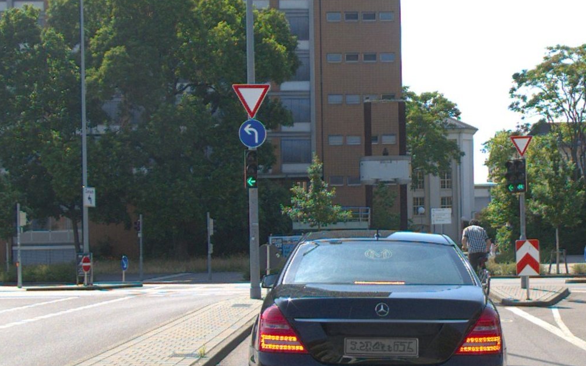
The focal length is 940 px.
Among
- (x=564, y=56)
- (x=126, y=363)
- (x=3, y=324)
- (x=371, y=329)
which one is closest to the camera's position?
(x=371, y=329)

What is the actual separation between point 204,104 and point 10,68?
53.6 ft

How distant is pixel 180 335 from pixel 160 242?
5867 cm

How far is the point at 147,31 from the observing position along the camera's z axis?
198 feet

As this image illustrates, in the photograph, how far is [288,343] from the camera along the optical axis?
6.03 metres

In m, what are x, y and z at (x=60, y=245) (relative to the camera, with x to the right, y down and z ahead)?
(-18.07, 4.67, 75.19)

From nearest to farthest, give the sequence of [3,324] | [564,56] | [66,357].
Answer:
[66,357]
[3,324]
[564,56]

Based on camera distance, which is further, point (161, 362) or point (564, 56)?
point (564, 56)

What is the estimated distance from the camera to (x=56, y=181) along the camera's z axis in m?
56.7

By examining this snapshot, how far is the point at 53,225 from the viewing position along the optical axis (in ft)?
246

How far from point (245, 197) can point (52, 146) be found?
12314mm

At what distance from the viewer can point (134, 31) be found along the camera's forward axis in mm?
60624

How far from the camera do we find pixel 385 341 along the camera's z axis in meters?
5.91

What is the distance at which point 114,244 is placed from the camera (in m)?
74.5

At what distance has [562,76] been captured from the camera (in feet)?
233

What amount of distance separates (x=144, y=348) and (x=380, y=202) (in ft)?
204

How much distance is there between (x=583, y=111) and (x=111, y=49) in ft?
123

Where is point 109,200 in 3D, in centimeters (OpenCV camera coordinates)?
(-1124, 106, 5925)

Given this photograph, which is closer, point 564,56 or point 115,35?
point 115,35

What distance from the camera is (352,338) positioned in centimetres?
593

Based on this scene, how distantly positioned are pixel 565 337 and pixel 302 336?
880 cm

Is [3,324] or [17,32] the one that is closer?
[3,324]

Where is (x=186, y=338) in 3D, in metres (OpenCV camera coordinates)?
(-1.42, 1.99, 12.71)
